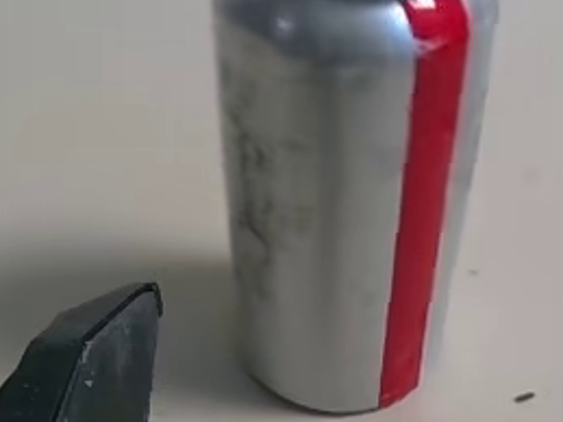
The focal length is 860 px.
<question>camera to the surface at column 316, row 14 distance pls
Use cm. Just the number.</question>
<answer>14.2</answer>
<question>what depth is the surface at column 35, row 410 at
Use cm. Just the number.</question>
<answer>8.9</answer>
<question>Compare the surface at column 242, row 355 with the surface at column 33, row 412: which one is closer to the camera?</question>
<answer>surface at column 33, row 412</answer>
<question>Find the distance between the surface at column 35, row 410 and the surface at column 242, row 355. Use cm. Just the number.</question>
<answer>11.0</answer>
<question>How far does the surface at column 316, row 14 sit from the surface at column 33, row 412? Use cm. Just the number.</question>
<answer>8.1</answer>
